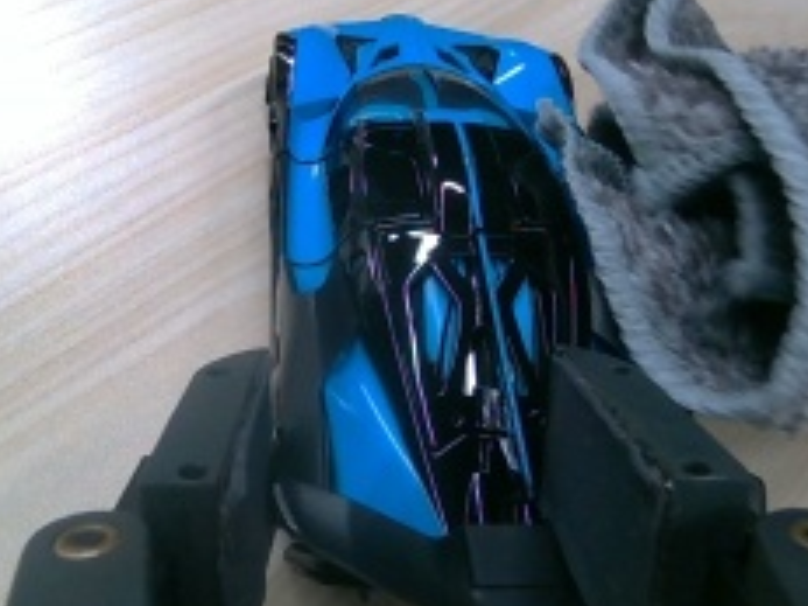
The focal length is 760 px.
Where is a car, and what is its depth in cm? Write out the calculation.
Location: (435, 285)
Opposite edges: (270, 322), (605, 318)
Size in pixels = √((605 − 270)² + (322 − 318)²) = 335 px
Actual size ≈ 4.8 cm
Depth = focal length × actual size ÷ size in pixels = 760 × 4.8 ÷ 335 = 10.9 cm
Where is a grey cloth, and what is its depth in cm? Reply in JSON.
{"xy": [778, 176], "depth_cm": 11.9}
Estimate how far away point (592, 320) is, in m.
0.11
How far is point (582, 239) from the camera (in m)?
0.11
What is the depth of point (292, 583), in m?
0.12
